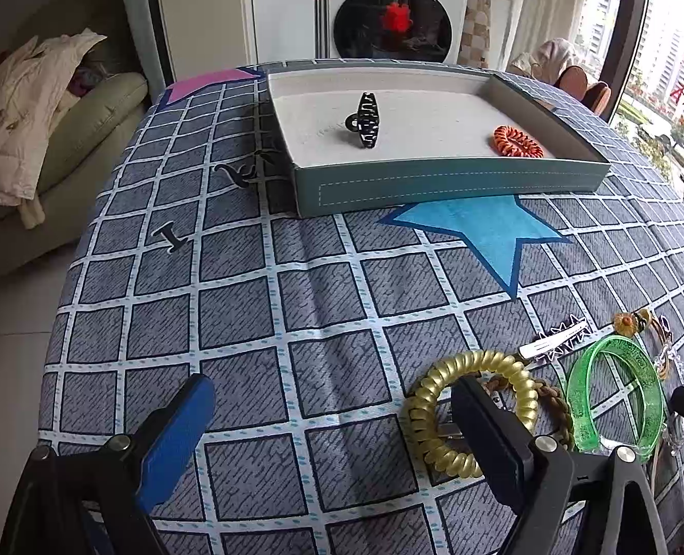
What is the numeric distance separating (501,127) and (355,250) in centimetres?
21.0

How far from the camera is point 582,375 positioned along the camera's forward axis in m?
0.115

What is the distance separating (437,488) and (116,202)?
10.85 inches

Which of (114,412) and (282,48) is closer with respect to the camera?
(114,412)

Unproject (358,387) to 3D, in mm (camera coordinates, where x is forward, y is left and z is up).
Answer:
(123, -7, -45)

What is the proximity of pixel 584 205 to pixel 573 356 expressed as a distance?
161 millimetres

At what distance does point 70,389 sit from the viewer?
0.112 m

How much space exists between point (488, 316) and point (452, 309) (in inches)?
0.79

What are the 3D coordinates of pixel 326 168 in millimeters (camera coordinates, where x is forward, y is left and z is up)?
(157, 8, 56)

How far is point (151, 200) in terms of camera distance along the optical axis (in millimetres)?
200

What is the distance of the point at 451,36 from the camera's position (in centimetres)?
100.2

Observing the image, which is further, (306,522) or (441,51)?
(441,51)

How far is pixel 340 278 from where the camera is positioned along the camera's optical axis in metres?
0.156

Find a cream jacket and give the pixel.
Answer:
[21, 108]

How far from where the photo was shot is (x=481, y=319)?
0.146 meters

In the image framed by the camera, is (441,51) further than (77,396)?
Yes

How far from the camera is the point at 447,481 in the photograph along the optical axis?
101mm

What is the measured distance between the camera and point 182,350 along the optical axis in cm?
13.3

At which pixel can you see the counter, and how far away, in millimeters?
(278, 298), 149 millimeters
